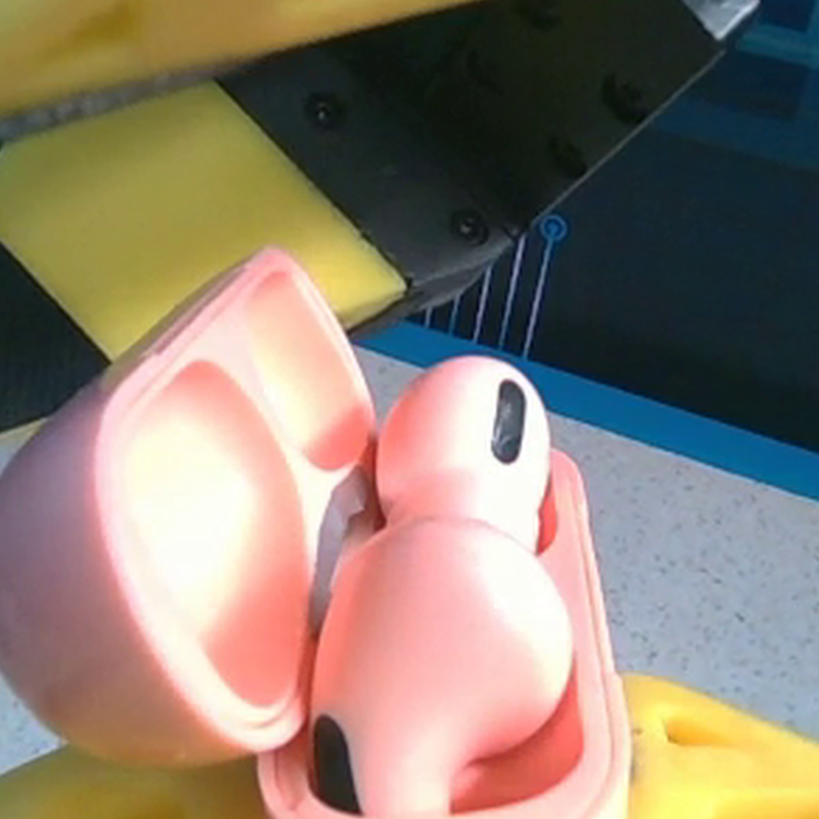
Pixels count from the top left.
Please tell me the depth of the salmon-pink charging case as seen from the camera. Around 72 millimeters.
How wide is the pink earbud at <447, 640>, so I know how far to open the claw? Around 12 millimeters.
